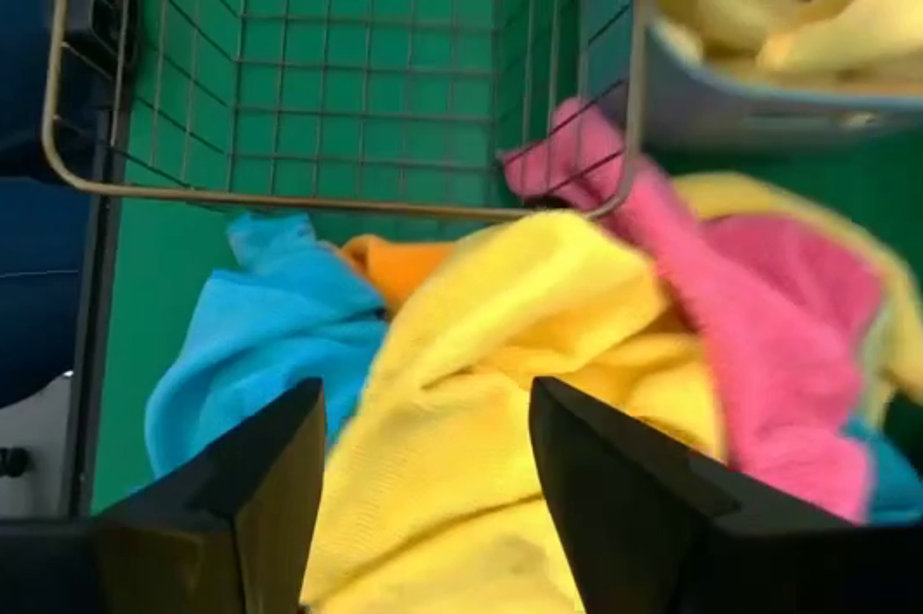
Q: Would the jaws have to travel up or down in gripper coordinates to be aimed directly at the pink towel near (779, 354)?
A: Down
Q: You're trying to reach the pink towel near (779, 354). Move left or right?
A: Right
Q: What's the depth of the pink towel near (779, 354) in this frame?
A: Approximately 21.5 cm
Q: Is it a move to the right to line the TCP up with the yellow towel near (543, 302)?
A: Yes
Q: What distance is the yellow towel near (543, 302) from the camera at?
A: Approximately 18.2 cm
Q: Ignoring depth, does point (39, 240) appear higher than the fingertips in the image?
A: Yes
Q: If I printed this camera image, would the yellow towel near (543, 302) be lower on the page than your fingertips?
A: No
